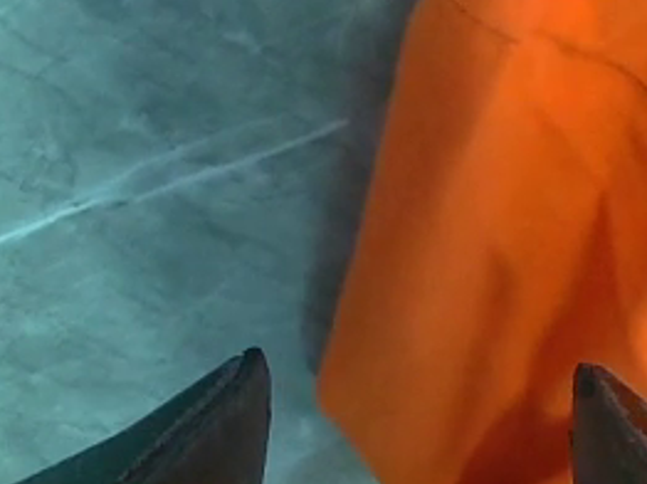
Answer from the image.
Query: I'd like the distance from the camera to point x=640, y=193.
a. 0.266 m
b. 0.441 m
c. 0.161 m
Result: c. 0.161 m
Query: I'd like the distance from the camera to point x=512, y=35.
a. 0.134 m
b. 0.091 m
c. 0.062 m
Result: a. 0.134 m
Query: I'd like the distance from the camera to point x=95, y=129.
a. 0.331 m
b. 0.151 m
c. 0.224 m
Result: b. 0.151 m
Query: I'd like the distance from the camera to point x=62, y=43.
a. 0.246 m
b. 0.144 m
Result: b. 0.144 m
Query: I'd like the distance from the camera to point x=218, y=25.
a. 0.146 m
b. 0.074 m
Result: a. 0.146 m
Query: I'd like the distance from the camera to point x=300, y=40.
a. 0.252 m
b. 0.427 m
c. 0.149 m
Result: c. 0.149 m
